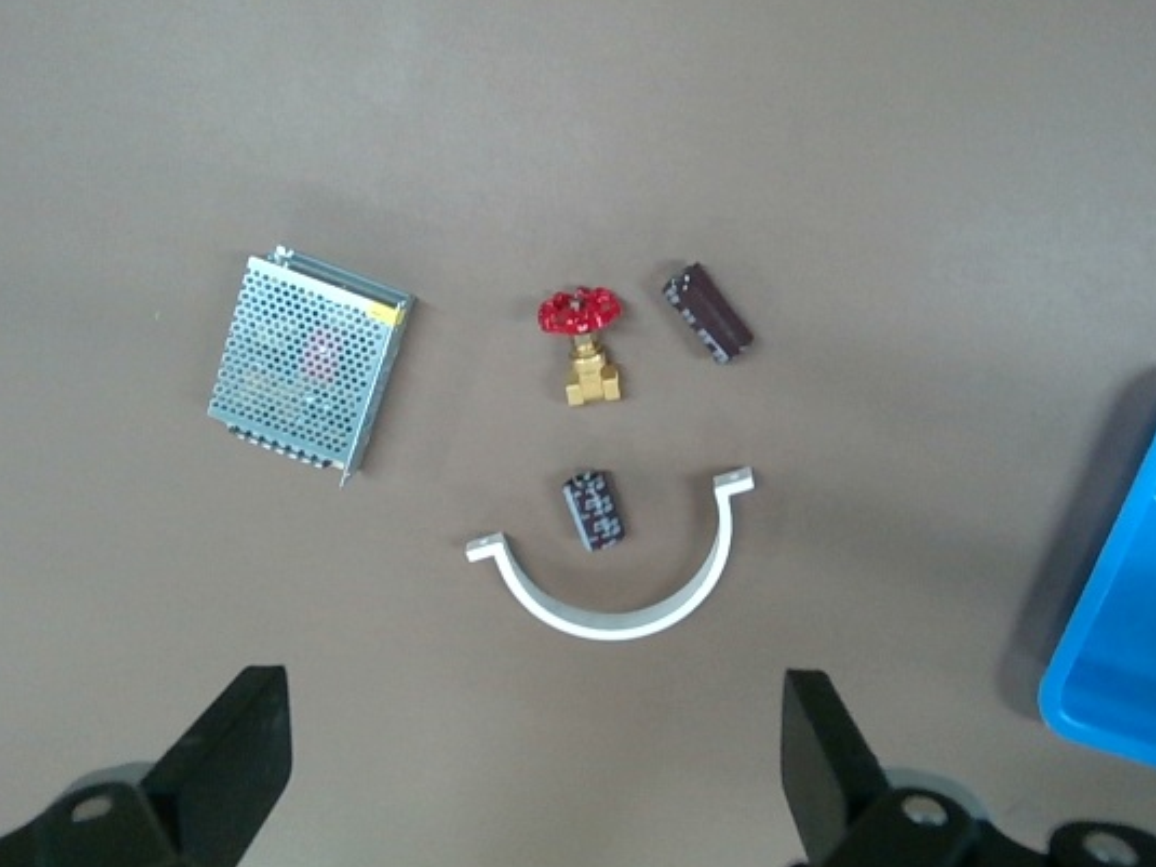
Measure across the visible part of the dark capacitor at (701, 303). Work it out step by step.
Physical size ≈ 6.4 cm
Endpoints: (676, 272), (740, 351)
Size in the image = √((740 - 676)² + (351 - 272)²) = 102 px
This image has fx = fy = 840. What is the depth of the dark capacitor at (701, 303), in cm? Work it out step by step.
Distance from the camera = focal length × physical size / size in the image = 840 × 6.4 / 102 = 52.7 cm
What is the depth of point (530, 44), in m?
0.52
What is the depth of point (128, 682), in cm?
62.6
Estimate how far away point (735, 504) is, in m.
0.57
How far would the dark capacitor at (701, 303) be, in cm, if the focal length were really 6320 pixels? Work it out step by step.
Distance from the camera = focal length × physical size / size in the image = 6320 × 6.4 / 102 = 396.5 cm
